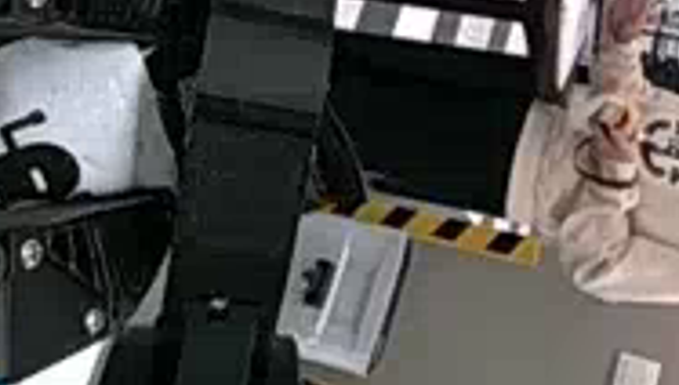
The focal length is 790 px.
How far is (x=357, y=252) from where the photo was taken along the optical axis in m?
2.570

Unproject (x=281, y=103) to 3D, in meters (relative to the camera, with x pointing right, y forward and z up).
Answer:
(-0.012, 0.164, 0.019)

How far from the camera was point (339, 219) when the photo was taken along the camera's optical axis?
262.3cm

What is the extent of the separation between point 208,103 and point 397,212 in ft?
8.278

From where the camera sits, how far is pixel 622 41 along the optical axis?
144.7 cm

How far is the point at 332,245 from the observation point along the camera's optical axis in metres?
2.600

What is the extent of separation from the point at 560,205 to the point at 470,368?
104.9cm

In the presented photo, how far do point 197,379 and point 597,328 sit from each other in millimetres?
2328

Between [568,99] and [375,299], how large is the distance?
115.4 cm

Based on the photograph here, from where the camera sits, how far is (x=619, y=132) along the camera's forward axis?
1402 mm

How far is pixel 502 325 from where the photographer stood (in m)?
2.434

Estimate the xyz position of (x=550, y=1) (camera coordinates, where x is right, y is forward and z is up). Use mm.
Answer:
(336, 1205, 304)

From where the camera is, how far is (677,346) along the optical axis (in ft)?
7.341

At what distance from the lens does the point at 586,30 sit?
1.433 meters

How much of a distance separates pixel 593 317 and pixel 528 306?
20.1 centimetres

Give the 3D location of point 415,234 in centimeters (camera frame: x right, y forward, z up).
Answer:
(25.6, 259.3, -13.5)

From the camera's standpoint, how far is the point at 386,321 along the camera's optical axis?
2.518m

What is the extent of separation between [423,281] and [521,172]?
3.413ft
